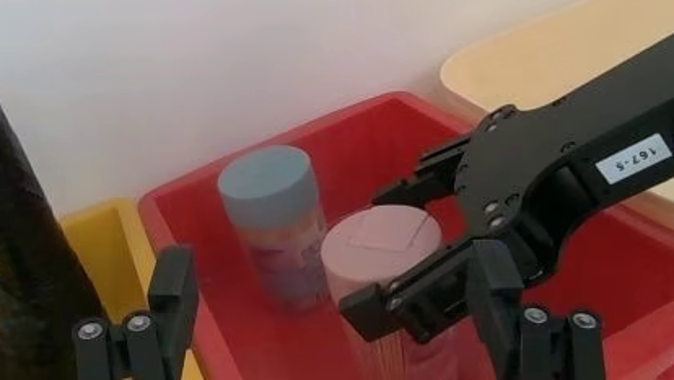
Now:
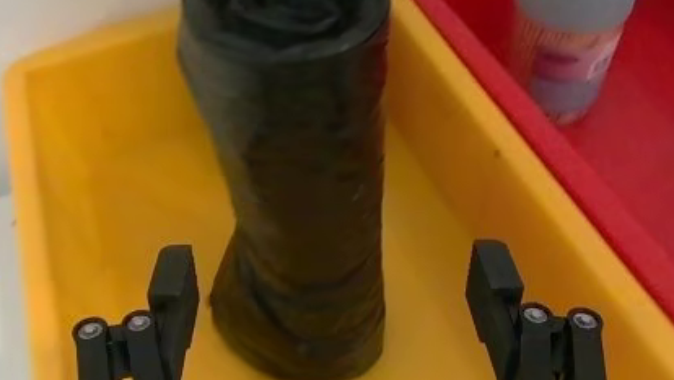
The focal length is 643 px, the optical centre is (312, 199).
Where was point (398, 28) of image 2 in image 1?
[130, 248]
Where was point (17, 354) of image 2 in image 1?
out of view
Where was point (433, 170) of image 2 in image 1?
hidden
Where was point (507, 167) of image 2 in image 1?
hidden
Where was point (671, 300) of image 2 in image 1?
out of view
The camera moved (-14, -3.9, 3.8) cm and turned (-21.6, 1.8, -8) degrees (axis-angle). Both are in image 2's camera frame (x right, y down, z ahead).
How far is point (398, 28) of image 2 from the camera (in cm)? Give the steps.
Same point in image 1: (130, 248)
Lens distortion: small
With the camera's turn undone = (130, 248) rotated by (21.6, -1.8, 8) degrees = (110, -30)
Parallax in x = 110 - 398 = -288 px
Pixels from centre = 110 - 312 = -202 px
Depth = (focal length * move right - pixels from centre * move ahead) / parallax = (643 * (-14) - (-202) * 3.8) / (-288) = (-9002 - (-767.6)) / (-288) = -8234.4 / (-288) = 28.6 cm
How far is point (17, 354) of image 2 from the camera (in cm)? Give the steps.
Same point in image 1: out of view, so can't triangulate
Depth by eye ≈ 27.5 cm
